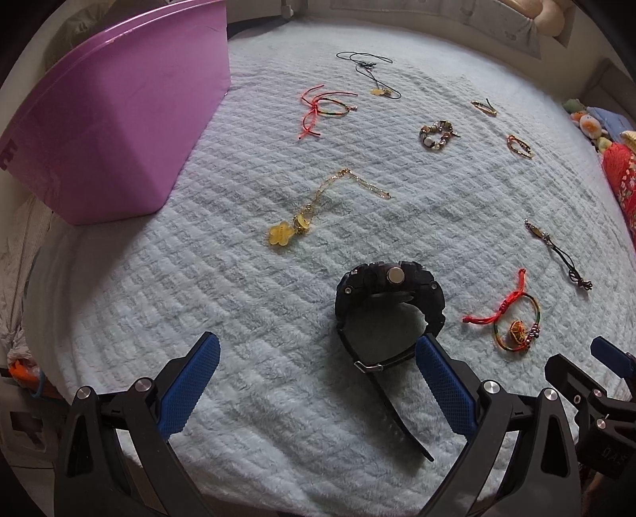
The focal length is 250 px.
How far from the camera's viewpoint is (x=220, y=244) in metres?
0.182

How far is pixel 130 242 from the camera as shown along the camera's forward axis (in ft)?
0.607

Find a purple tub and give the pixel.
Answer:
(111,119)

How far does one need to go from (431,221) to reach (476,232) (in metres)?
0.048

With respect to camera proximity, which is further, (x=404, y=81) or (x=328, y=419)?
(x=404, y=81)

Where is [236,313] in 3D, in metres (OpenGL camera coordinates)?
(-0.056, -0.033, -0.158)

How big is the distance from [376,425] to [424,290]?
0.089 metres

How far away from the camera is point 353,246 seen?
0.181m

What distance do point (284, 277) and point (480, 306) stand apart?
152mm

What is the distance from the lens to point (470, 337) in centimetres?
14.9

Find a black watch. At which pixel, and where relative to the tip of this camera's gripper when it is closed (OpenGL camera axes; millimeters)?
(390, 294), offset (40, 19, -1)

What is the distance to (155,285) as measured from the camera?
167 mm

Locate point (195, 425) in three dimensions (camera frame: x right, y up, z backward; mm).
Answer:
(-82, -106, -122)

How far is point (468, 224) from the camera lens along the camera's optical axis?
0.193 metres

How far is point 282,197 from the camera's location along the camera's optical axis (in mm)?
201

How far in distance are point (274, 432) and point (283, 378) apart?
0.038m

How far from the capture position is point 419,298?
132mm

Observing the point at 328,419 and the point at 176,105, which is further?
the point at 176,105

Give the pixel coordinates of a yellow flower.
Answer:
[284, 233]

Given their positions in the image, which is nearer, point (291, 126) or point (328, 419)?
point (328, 419)

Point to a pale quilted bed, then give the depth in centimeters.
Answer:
(239, 318), 15.7 centimeters
